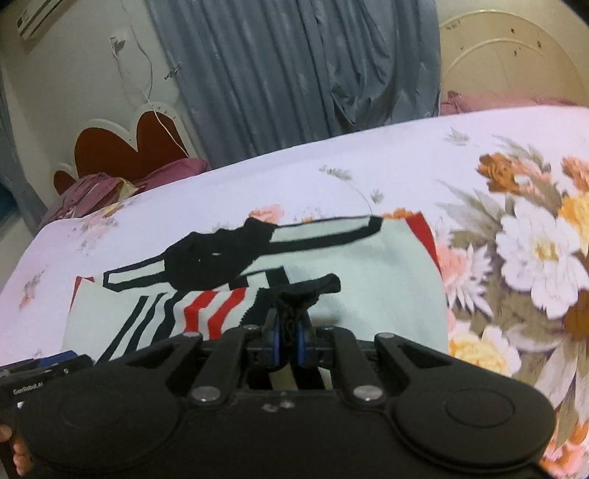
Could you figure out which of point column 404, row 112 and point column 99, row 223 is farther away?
Point column 404, row 112
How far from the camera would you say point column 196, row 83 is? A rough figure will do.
1.3 metres
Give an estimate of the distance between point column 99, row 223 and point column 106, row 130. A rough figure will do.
1.4 metres
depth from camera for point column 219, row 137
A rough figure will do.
1.5 metres
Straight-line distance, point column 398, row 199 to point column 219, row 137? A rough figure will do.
1.4 metres
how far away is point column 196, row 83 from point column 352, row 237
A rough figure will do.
1.5 metres
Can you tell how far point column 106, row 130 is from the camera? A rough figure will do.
1.4 metres
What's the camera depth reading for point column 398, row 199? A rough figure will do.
0.3 metres
